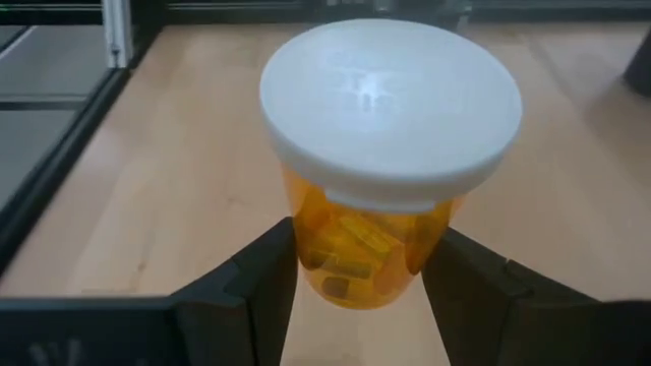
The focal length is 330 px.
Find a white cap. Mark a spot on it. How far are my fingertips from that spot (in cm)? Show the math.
Where the fingertips would meet: at (354, 239), depth ~ 10.9 cm
White cap: at (390, 98), depth ~ 5.3 cm
Forward = object depth - fingertip depth = 5.3 - 10.9 = -5.6 cm
Right of the fingertips ~ 0.0 cm
Down from the fingertips ~ -3.2 cm
Total distance = sqrt(forward**2 + right**2 + down**2) = sqrt((-5.6)**2 + 0.0**2 + (-3.2)**2) = 6.4 cm
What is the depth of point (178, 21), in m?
0.441
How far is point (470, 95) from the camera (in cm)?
5.3
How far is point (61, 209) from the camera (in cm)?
24.8
